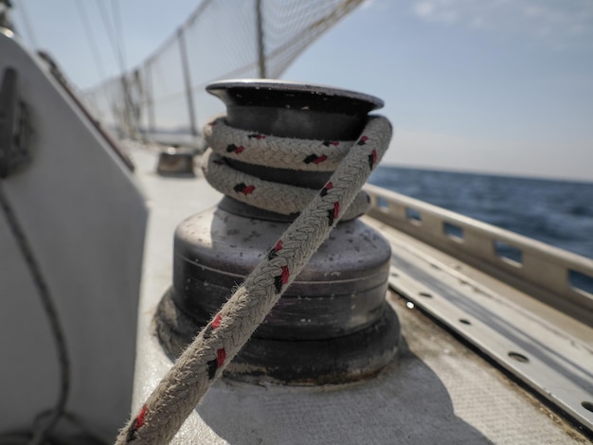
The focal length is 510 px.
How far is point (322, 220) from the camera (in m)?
0.23
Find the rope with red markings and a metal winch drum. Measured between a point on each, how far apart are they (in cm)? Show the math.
Rope with red markings: pixel (255, 295), depth ≈ 21.1 cm
Metal winch drum: pixel (243, 234), depth ≈ 28.9 cm
Difference in the image plane ≈ 2.7 cm
Depth difference = 28.9 − 21.1 = 7.8 cm
Straight-line distance = √(difference in the image plane² + depth difference²) = √(2.7² + 7.8²) = 8.3 cm
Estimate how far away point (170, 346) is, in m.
0.30
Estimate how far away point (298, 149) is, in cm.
27.3
